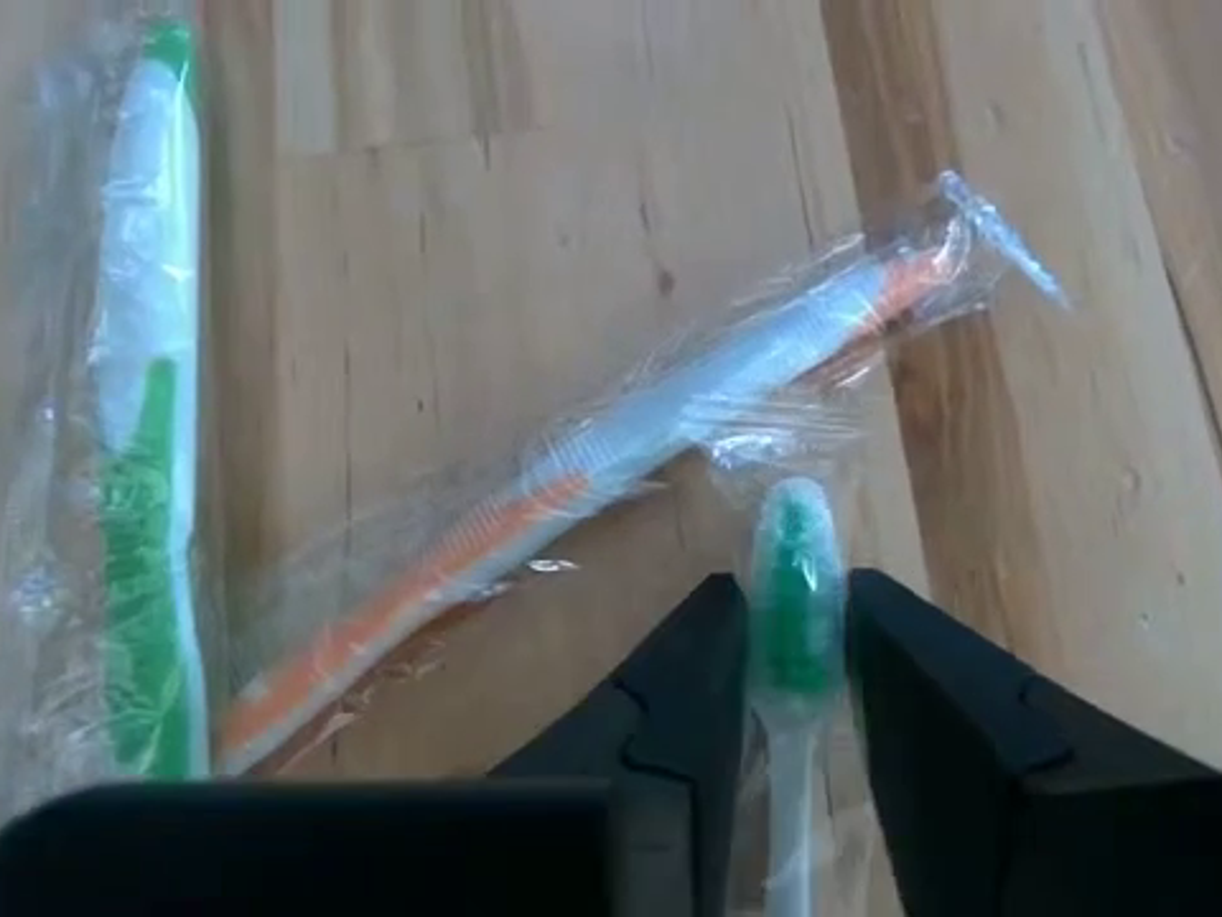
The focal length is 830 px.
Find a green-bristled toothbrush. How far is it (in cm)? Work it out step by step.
Location: (141, 360)
Opposite edges: (98, 400), (195, 399)
Size in pixels = √((195 − 98)² + (400 − 399)²) = 97 px
Actual size ≈ 1.2 cm
Distance = focal length × actual size ÷ size in pixels = 830 × 1.2 ÷ 97 = 10.3 cm
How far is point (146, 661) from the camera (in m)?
0.101
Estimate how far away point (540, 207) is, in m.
0.122
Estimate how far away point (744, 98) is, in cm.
12.7
